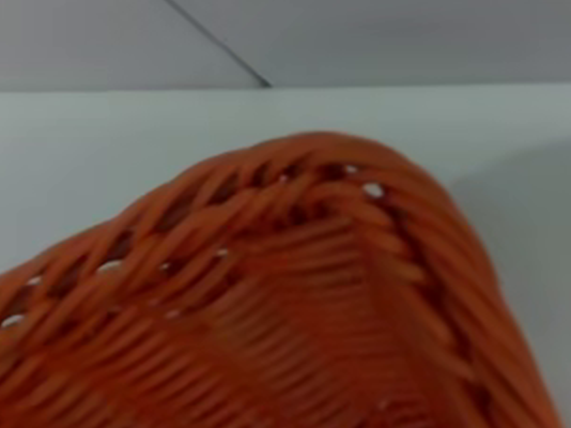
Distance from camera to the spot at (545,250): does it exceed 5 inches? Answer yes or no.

yes

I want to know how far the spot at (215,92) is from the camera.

35.1 centimetres or so.

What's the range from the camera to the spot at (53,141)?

Close to 38.2 centimetres.

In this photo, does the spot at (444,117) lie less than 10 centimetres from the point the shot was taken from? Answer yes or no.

no

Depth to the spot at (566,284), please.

The depth is 27.9 centimetres.

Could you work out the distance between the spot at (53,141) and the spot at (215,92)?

That's roughly 6.4 centimetres.

